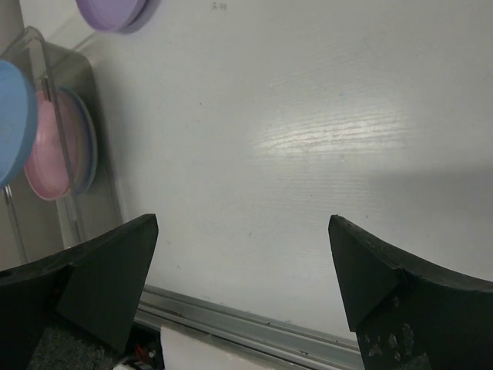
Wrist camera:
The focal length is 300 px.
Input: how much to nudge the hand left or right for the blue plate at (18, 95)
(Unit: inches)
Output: For the blue plate at (18, 95): 12.2 inches to the left.
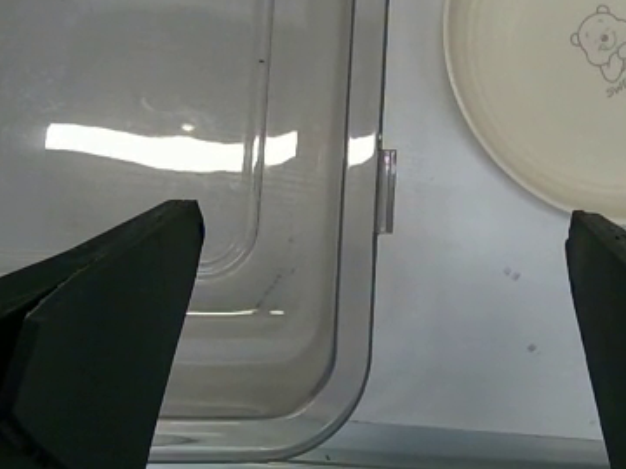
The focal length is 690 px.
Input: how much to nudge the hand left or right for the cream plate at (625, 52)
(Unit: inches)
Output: For the cream plate at (625, 52): 5.0 inches to the right.
